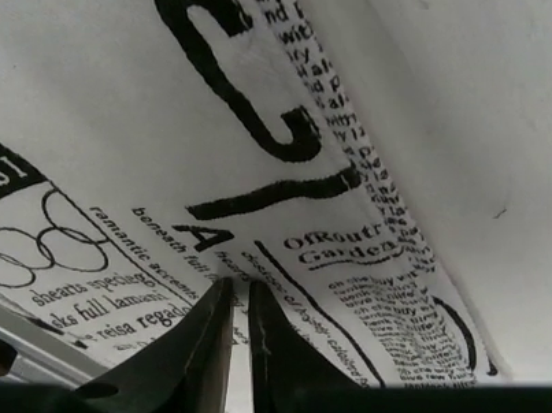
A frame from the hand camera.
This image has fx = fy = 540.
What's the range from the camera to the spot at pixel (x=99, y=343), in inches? 7.2 inches
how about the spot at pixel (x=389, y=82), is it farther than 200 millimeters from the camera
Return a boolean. false
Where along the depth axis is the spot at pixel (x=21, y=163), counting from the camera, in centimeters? 11.9 centimeters
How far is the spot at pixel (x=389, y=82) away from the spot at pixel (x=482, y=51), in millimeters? 15 millimeters
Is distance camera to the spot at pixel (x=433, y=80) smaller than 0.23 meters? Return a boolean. true
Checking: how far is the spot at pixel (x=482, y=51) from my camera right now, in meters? 0.087 meters
